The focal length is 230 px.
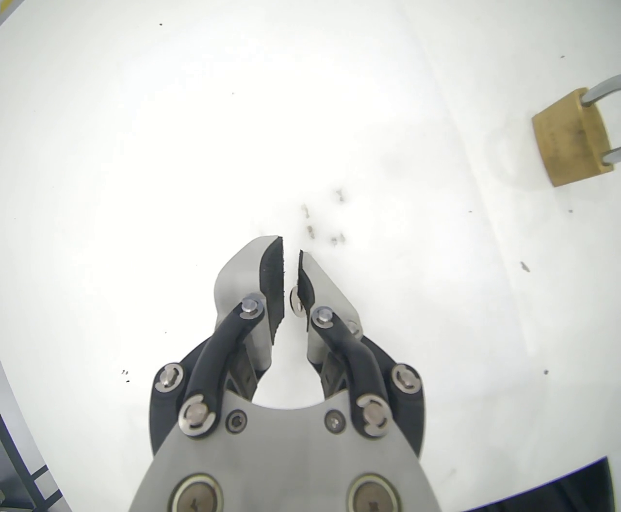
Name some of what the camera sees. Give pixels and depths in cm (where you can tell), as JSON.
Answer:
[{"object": "tabletop", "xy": [145, 145], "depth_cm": 17.1}, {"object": "padlock", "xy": [571, 138]}]

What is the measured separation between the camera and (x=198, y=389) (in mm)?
63

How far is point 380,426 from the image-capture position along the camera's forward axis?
2.18 inches

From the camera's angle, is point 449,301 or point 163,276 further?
point 163,276

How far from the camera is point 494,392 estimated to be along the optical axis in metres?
0.14

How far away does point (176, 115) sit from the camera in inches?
6.51

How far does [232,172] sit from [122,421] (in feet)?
0.75

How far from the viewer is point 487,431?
14.1cm

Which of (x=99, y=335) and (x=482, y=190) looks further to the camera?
(x=99, y=335)

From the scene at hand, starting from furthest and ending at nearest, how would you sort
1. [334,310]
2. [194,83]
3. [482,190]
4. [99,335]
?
[99,335]
[194,83]
[482,190]
[334,310]

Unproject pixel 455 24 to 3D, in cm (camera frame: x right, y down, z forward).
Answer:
(10.2, -14.9, 13.1)

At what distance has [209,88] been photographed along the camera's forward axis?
0.16m

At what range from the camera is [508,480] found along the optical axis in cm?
14.0

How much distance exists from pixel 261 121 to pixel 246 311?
0.430 ft

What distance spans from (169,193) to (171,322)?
9.7 centimetres

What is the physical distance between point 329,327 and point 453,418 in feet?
0.44

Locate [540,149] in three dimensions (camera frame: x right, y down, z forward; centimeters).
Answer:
(14.8, -6.6, 12.7)

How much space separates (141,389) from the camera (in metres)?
0.18
